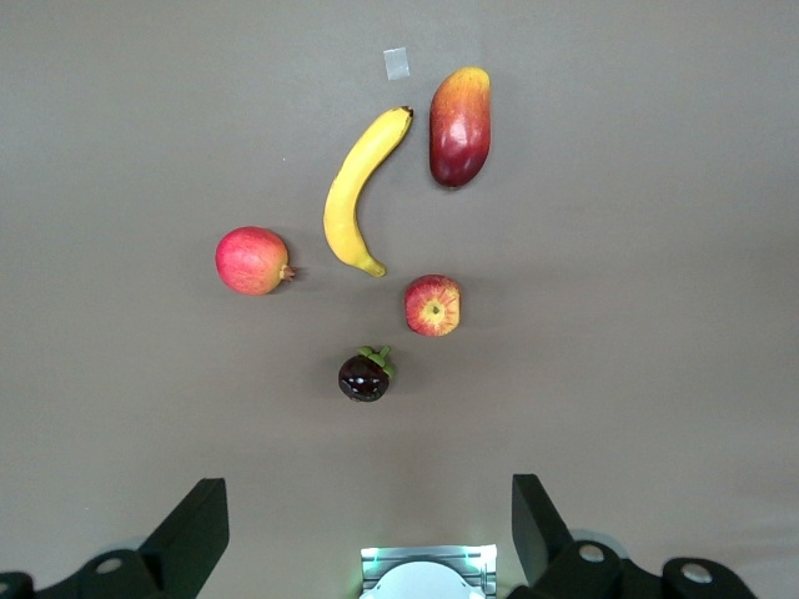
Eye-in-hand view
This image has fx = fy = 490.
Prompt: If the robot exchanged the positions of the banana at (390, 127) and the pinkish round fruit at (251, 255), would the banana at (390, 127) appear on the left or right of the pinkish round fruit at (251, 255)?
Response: left

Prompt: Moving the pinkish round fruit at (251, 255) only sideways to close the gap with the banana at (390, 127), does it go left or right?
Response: right

